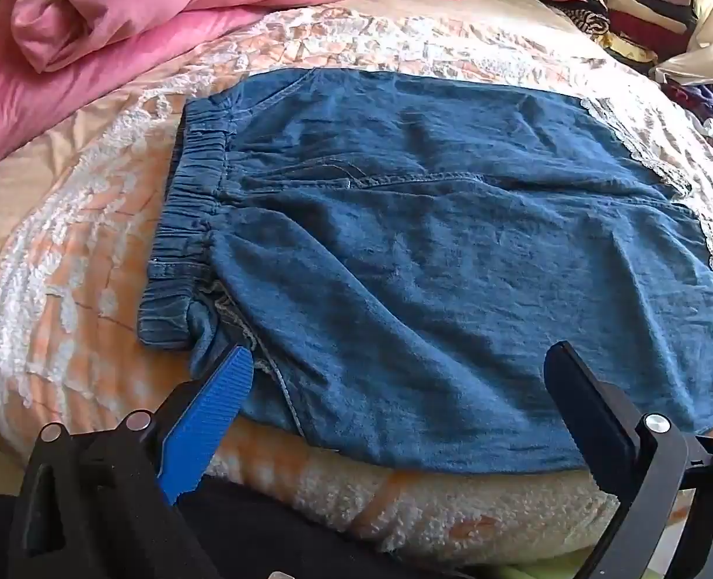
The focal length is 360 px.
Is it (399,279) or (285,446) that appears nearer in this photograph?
(285,446)

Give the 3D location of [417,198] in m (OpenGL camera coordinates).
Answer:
(0.038, 0.057, -0.220)

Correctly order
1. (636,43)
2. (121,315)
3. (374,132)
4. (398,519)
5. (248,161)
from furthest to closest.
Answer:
(636,43) > (374,132) > (248,161) > (121,315) > (398,519)

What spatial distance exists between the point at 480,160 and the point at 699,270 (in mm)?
222

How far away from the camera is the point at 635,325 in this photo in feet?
0.599

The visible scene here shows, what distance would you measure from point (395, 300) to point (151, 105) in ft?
1.074

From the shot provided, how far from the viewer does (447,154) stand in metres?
0.249

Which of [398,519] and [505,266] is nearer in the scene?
[398,519]

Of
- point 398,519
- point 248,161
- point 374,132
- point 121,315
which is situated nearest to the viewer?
point 398,519

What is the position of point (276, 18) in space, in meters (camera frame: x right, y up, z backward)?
(-0.158, 0.467, -0.492)

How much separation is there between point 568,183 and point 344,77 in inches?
9.13

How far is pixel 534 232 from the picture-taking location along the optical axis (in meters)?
0.215

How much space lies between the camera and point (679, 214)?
0.756 ft

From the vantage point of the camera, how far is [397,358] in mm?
170

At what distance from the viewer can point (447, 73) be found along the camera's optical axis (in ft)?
1.186

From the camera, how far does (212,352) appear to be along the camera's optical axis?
0.532ft

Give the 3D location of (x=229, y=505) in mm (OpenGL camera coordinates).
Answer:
(-65, -107, -146)

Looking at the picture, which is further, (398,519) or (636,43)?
(636,43)

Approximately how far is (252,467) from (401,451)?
3.14 inches

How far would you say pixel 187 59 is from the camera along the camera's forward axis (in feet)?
1.368

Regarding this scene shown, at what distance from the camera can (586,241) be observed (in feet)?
0.698

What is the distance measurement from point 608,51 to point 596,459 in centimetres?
186.3

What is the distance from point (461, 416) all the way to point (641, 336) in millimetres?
137
